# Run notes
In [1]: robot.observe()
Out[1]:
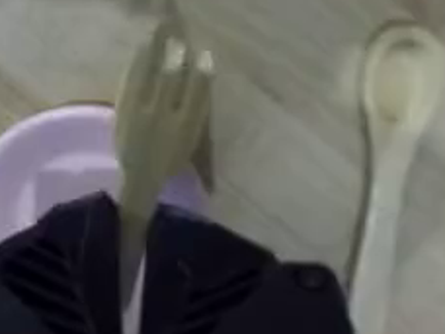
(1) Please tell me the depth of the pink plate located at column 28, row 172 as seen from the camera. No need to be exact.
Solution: 222 mm
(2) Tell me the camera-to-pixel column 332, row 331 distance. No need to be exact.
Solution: 136 mm
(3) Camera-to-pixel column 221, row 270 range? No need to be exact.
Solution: 153 mm
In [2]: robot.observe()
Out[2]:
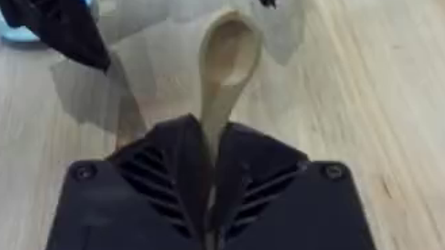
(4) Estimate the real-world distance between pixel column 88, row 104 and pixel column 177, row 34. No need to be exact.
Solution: 82 mm
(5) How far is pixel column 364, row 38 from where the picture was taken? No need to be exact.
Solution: 326 mm
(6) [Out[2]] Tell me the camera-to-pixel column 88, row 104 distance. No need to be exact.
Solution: 322 mm
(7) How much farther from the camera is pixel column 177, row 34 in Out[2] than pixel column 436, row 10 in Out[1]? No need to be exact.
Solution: 119 mm
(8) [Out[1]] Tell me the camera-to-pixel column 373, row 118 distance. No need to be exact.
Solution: 236 mm
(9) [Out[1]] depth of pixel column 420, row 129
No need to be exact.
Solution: 239 mm
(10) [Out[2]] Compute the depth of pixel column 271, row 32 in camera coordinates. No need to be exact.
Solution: 341 mm
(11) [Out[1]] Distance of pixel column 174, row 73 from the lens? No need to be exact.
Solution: 204 mm
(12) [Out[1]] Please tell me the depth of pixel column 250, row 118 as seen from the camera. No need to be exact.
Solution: 234 mm
